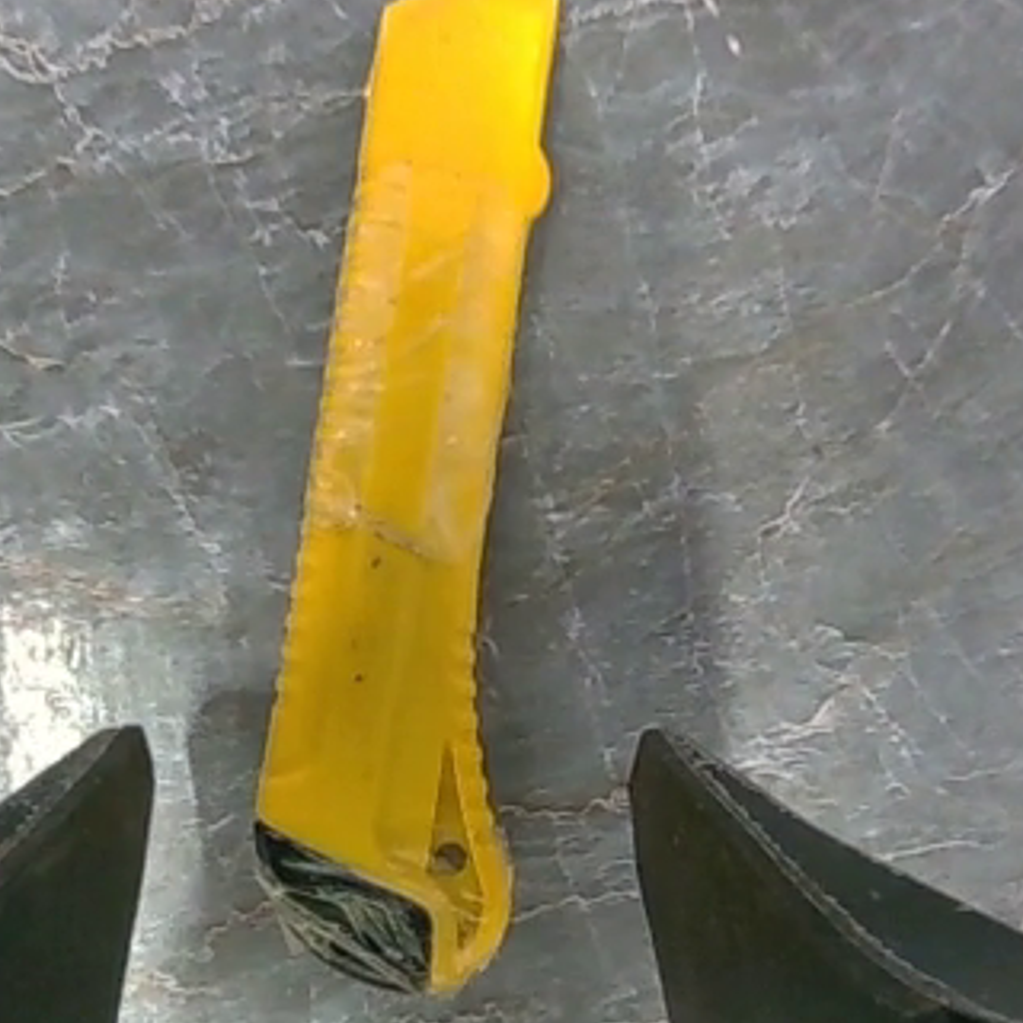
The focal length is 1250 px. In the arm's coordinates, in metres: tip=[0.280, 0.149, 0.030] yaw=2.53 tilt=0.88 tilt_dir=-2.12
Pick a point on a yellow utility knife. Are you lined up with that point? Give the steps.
Yellow utility knife: pixel (382, 851)
Going straight down, the gripper lands at: (391, 757)
Error right in the image ≈ -0.001 m
Error up in the image ≈ -0.012 m
Image right, in the arm's axes = (cos(yaw), sin(yaw)) = (cos(2.53), sin(2.53)) = (-0.819, 0.574)
Image up, in the arm's axes = (-sin(yaw), cos(yaw)) = (-0.574, -0.819)
Move = error right × image right + error up × image up = -0.001 × (-0.819, 0.574) + (-0.012) × (-0.574, -0.819) = (0.008, 0.009) m
Target = tip + move = (0.280, 0.149) + (0.008, 0.009) = (0.288, 0.158) m
Length of the move = √(0.008² + 0.009²) = 0.012 m
Lined up (within 0.02 m)? 0.012 < 0.02, so yes
